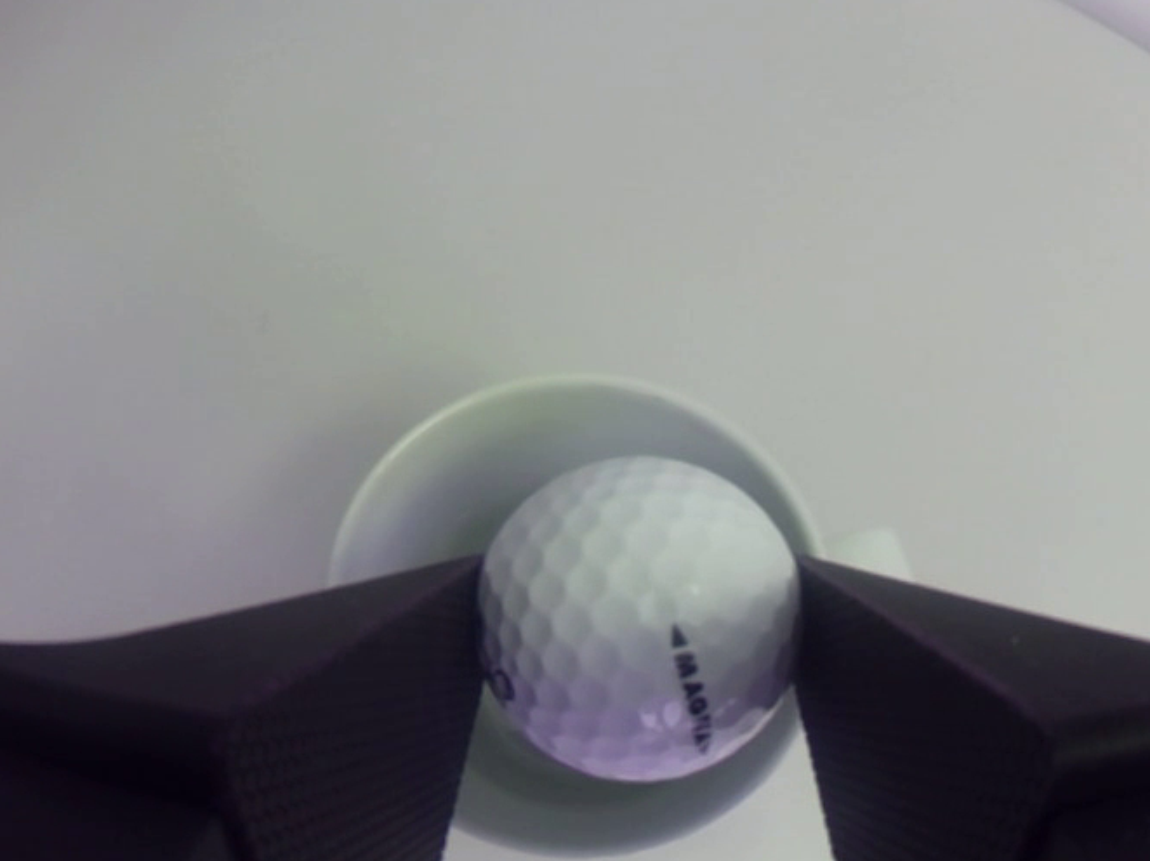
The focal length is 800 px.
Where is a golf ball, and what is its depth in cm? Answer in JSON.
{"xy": [633, 625], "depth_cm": 11.2}
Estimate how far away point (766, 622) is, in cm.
11.8
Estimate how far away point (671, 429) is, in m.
0.142
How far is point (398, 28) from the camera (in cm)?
33.6
